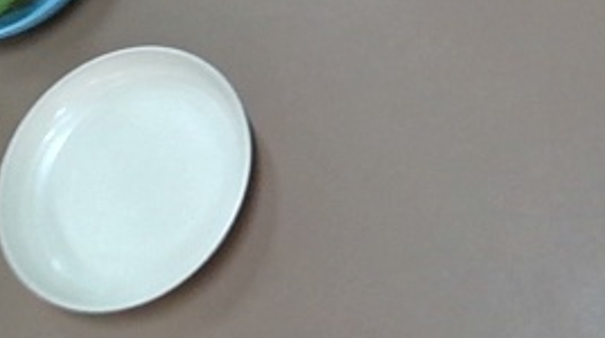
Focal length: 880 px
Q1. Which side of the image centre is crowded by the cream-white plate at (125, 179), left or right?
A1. left

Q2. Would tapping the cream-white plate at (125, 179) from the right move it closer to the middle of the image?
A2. no

